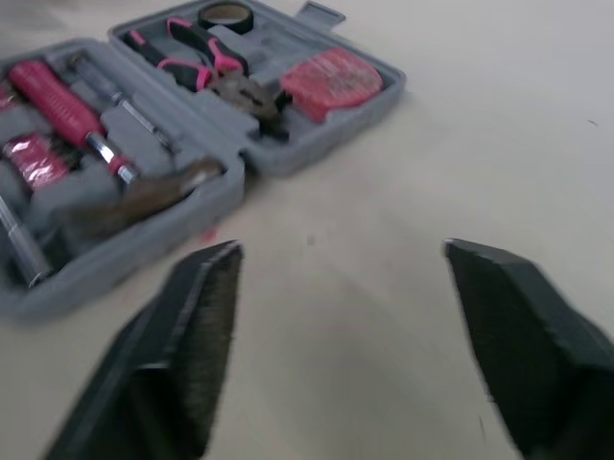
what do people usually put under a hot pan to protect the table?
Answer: a trivet or pot holder
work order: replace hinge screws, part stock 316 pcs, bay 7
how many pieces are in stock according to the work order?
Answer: 316 pcs
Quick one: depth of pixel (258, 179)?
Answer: 203 mm
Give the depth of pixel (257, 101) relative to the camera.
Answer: 225 mm
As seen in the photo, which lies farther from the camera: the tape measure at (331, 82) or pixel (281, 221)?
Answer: The tape measure at (331, 82)
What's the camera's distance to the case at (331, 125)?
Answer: 209 mm
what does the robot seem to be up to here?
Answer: it seems to be working near an open tool kit, maybe to pick up or put away a tool.
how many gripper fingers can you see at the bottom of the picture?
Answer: two
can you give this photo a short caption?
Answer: open grey case of pink-handled tools
